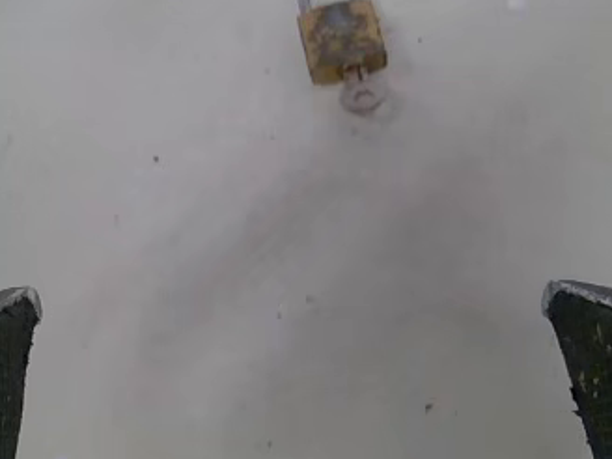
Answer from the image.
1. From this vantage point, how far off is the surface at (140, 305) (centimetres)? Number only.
16.2
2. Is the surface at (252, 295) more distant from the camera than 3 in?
yes
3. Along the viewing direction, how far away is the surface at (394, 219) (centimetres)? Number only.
16.7
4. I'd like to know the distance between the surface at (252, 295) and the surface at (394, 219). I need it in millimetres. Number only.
36
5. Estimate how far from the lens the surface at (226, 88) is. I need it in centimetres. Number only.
19.3
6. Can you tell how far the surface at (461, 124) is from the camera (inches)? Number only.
7.0
